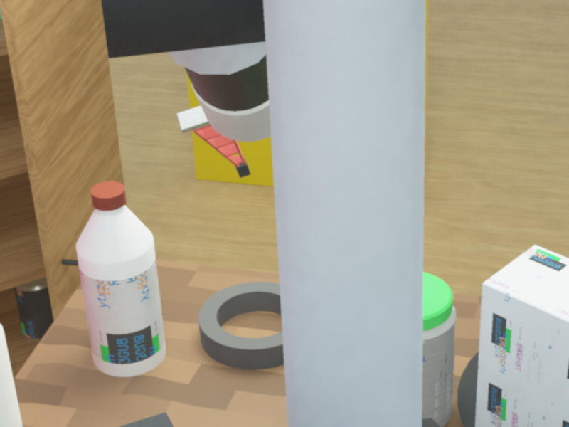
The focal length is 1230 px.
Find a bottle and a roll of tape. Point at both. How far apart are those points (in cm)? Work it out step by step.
Bottle: pixel (120, 287), depth: about 109.2 cm
Roll of tape: pixel (237, 346), depth: about 113.8 cm
Gap in the image plane: about 11.8 cm
Depth gap = 113.8 - 109.2 = 4.6 cm
Distance = sqrt(gap in the image plane^2 + depth gap^2) = sqrt(11.8^2 + 4.6^2) = 12.7 cm
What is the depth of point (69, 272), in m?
1.761
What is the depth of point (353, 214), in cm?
63.0
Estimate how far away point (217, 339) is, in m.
1.149
